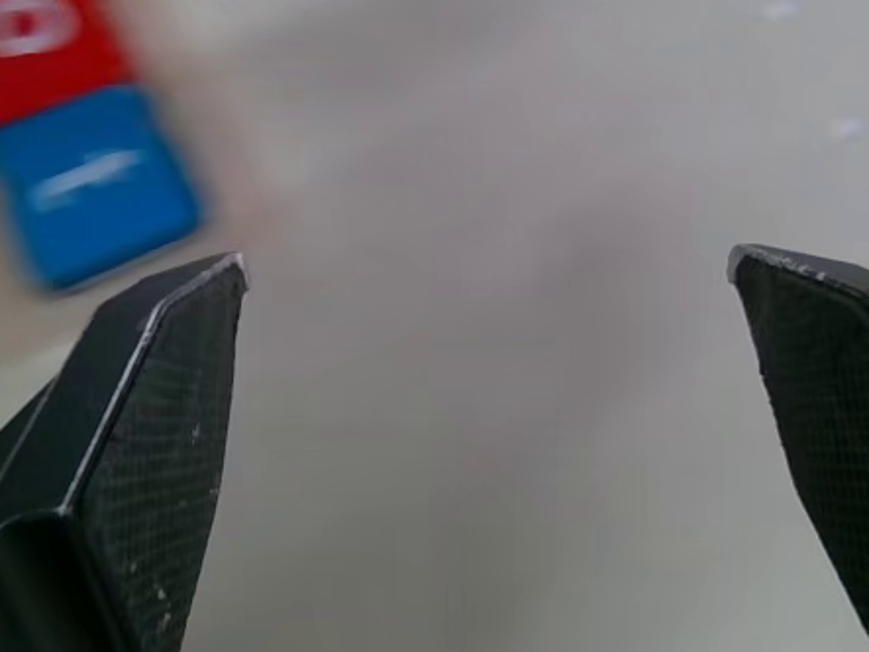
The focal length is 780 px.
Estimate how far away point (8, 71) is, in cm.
14.5
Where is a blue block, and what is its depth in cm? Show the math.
Pixel: (97, 191)
Opposite edges: (11, 217), (171, 151)
Apparent span = √((171 - 11)² + (217 - 151)²) = 173 px
Real span ≈ 3.0 cm
Depth = focal length × real span / apparent span = 780 × 3.0 / 173 = 13.5 cm
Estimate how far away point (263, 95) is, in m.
0.16
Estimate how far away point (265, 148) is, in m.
0.15
